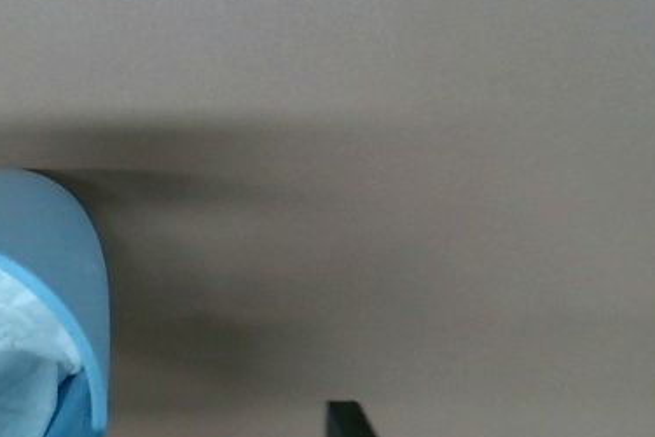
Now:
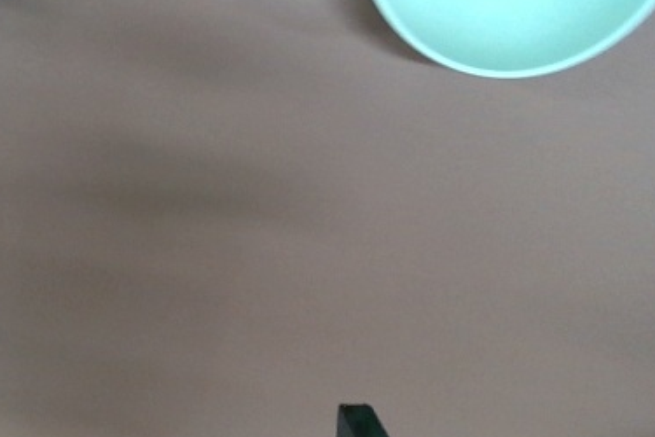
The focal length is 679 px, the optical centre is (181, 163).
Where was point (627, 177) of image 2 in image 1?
out of view
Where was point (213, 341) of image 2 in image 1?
[211, 169]
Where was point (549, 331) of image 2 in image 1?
out of view
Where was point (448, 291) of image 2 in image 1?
out of view
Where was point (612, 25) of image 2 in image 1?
out of view
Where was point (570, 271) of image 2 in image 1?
out of view
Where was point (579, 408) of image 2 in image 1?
out of view
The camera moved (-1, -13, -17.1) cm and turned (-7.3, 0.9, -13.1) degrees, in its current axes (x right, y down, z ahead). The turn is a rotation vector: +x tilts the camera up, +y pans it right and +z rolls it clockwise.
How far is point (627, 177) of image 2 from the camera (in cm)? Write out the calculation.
In image 1: out of view, so can't triangulate
Depth: about 36.0 cm
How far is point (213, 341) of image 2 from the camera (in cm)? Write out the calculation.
In image 1: (211, 169)
Lens distortion: small
Without the rotation = (211, 169) rotated by (7.3, -0.9, 13.1) degrees = (208, 88)
Disparity in y = 88 - 341 = -253 px
Pixels from centre = 88 - 163 = -75 px
Depth = (focal length * move down - pixels from centre * move ahead) / disparity = (679 * (-13) - (-75) * (-17.1)) / (-253) = (-8827 - 1282.5) / (-253) = -10109.5 / (-253) = 40.0 cm
